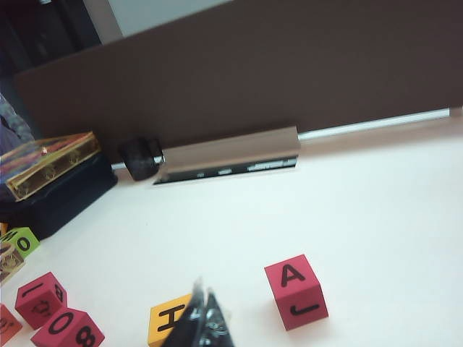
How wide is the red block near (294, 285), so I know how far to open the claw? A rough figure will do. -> I'd say 5 cm.
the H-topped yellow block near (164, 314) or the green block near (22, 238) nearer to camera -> I'd say the H-topped yellow block.
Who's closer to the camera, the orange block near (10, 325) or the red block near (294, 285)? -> the red block
